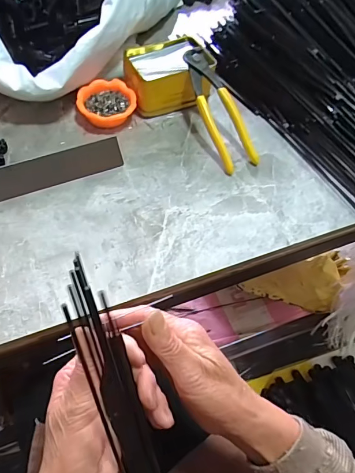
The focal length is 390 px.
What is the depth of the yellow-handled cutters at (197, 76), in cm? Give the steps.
Endpoints: (202, 48), (253, 164)
Physical span ≈ 16.2 cm
Apparent span = √((253 − 202)² + (164 − 48)²) = 127 px
Distance from the camera = focal length × physical span / apparent span = 390 × 16.2 / 127 = 49.7 cm
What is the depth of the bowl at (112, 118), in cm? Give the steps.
Endpoints: (75, 103), (136, 103)
Physical span ≈ 8.2 cm
Apparent span = 136 − 75 = 61 px
Distance from the camera = focal length × physical span / apparent span = 390 × 8.2 / 61 = 52.4 cm
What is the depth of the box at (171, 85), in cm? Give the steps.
Endpoints: (160, 42), (160, 115)
Physical span ≈ 10.2 cm
Apparent span = 115 − 42 = 73 px
Distance from the camera = focal length × physical span / apparent span = 390 × 10.2 / 73 = 54.5 cm
